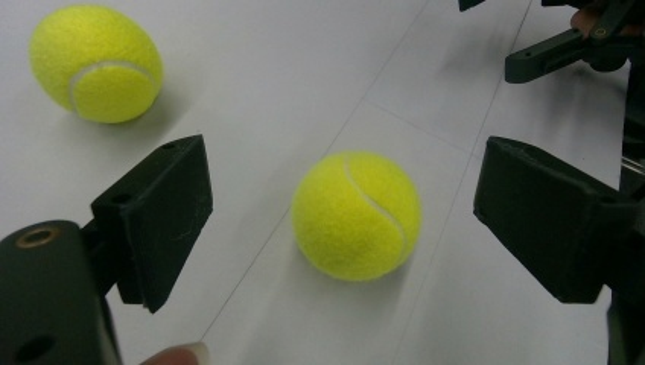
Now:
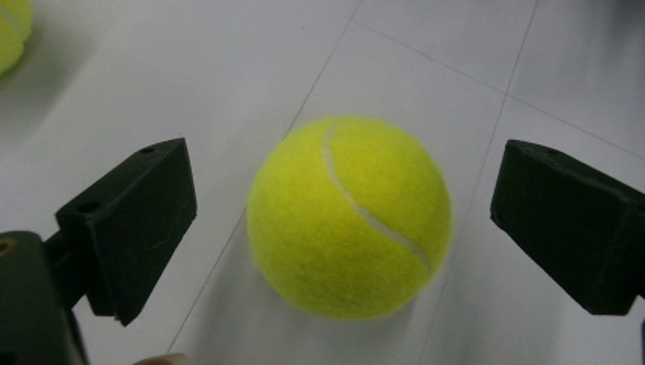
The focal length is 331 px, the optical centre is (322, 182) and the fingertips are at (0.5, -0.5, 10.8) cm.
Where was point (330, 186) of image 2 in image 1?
[347, 182]
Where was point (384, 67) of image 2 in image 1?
[383, 131]
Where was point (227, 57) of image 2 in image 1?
[276, 117]
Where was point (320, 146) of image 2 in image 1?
[342, 162]
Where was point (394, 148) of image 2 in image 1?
[386, 166]
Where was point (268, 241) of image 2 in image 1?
[307, 215]
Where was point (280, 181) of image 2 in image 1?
[317, 180]
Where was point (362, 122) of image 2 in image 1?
[367, 152]
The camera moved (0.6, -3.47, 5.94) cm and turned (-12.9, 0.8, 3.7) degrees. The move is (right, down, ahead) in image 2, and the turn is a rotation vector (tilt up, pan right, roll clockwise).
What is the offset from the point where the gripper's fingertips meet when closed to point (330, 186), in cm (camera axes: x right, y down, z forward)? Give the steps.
Same point in image 1: (347, 182)
Lens distortion: small
With the camera's turn undone = (347, 182) rotated by (12.9, -0.8, -3.7) degrees = (340, 105)
Parallax in y = 105 - 186 = -81 px
Pixels from centre = 105 - 182 = -77 px
Depth = (focal length · move down - pixels from centre · move ahead) / parallax = (331 · (-3.47) - (-77) · 5.94) / (-81) = (-1148.57 - (-457.38)) / (-81) = -691.19 / (-81) = 8.5 cm
Right of the camera = (x - centre x) · depth / focal length = (330 - 322) · 8.5 / 331 = 0.2 cm
Down from the camera = (y - centre y) · depth / focal length = (186 - 182) · 8.5 / 331 = 0.1 cm
From the fingertips = (right, down, depth) - fingertips = (0.2, 0.1, 8.5) - (0.5, -0.5, 10.8) = (-0.3, 0.6, -2.3) cm
Would closing now pinch that exact spot? yes
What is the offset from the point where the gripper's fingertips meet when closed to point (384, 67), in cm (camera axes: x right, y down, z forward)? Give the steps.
Same point in image 1: (383, 131)
Lens distortion: small
With the camera's turn undone = (383, 131) rotated by (12.9, -0.8, -3.7) degrees = (376, 47)
Parallax in y = 47 - 67 = -20 px
Pixels from centre = 47 - 182 = -135 px
Depth = (focal length · move down - pixels from centre · move ahead) / parallax = (331 · (-3.47) - (-135) · 5.94) / (-20) = (-1148.57 - (-801.9)) / (-20) = -346.67 / (-20) = 17.3 cm
Right of the camera = (x - centre x) · depth / focal length = (384 - 322) · 17.3 / 331 = 3.2 cm
Down from the camera = (y - centre y) · depth / focal length = (67 - 182) · 17.3 / 331 = -6.0 cm
From the fingertips = (right, down, depth) - fingertips = (3.2, -6.0, 17.3) - (0.5, -0.5, 10.8) = (2.7, -5.5, 6.5) cm
Would closing now pinch that exact spot? no
